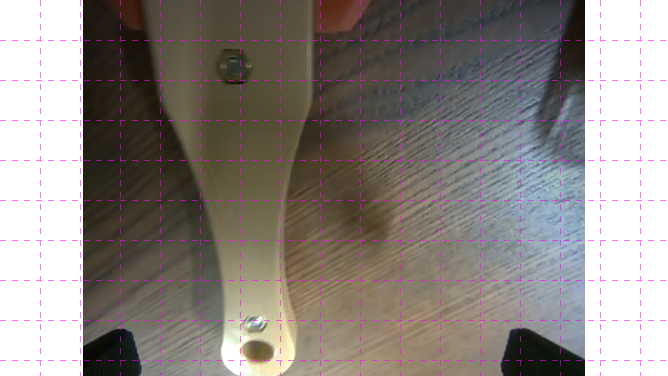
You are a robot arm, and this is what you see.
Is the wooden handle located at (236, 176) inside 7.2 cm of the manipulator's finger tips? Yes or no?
Yes
